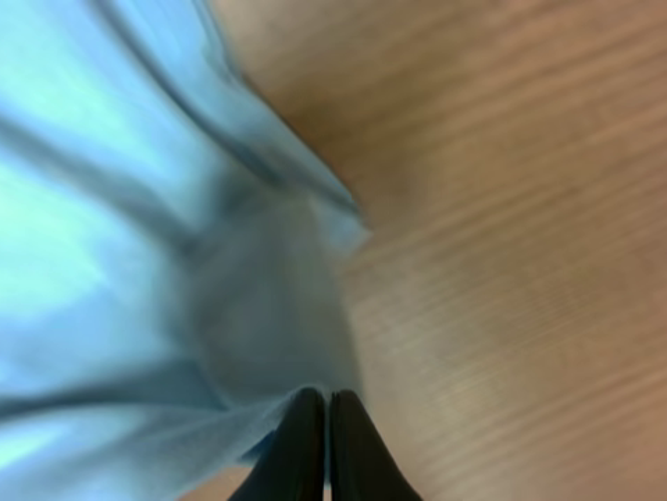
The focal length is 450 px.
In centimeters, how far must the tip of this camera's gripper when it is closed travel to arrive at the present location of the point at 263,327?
8.3

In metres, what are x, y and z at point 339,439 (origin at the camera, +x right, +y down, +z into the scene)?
(0.001, 0.029, 0.070)

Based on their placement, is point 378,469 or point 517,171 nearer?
point 378,469

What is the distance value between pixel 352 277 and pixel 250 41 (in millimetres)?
87

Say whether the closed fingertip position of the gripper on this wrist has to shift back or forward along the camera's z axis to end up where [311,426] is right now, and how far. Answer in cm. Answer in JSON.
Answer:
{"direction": "back", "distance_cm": 2.1}

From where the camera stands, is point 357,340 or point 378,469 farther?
point 357,340

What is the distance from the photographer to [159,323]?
16.9 cm

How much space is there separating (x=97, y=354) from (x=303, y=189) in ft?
0.34

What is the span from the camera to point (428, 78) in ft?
0.48

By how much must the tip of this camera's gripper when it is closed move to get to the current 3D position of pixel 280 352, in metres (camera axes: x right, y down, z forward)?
(-0.019, 0.006, 0.083)

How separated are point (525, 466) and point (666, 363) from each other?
78 millimetres

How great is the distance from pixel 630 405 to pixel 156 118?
233 millimetres

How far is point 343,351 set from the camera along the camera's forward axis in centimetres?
18.1

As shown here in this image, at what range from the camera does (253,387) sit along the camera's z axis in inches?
7.20

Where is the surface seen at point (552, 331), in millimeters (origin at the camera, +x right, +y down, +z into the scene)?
(91, 34, 188)

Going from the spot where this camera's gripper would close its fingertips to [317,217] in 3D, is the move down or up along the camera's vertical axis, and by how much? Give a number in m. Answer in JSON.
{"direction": "up", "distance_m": 0.046}

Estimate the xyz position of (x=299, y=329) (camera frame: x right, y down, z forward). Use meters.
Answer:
(-0.013, 0.030, 0.176)

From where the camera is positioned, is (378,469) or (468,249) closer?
(378,469)

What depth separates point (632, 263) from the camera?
18.0 centimetres

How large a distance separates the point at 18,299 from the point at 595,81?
0.22 metres

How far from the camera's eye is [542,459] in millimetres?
215

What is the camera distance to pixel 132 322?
16.8cm

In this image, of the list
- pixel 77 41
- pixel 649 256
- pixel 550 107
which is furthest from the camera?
pixel 649 256

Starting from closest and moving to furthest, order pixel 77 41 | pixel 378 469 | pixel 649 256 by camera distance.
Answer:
pixel 378 469 < pixel 77 41 < pixel 649 256

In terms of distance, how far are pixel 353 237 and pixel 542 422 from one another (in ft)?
0.42

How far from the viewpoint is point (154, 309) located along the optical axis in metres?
0.17

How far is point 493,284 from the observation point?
0.18 m
